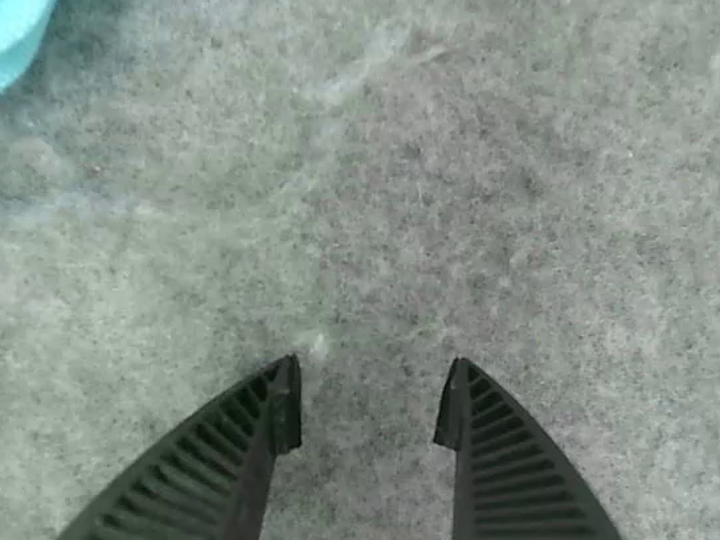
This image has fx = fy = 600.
Tell me the distance from the viewpoint to pixel (x=250, y=433).
(1) 5.5 cm
(2) 10.6 cm
(2)
I want the depth gap: how far behind pixel (x=254, y=347) is pixel (x=699, y=155)?
(1) 2.3 cm
(2) 3.4 cm
(1)
what is distance of pixel (x=388, y=205) to the camera
(1) 13.9 cm
(2) 9.1 cm
(1)
Work out how far pixel (x=586, y=440) is from the camera's viewpoint.
(1) 14.1 cm
(2) 8.1 cm
(1)
Estimate, in the real 3D scene, the distance from pixel (x=388, y=205) to pixel (x=586, y=440).
(1) 7.3 cm
(2) 42.6 cm
(3) 23.6 cm
(4) 13.1 cm
(1)
Estimate the distance from the camera to pixel (x=318, y=204).
(1) 13.6 cm
(2) 6.8 cm
(3) 9.6 cm
(1)
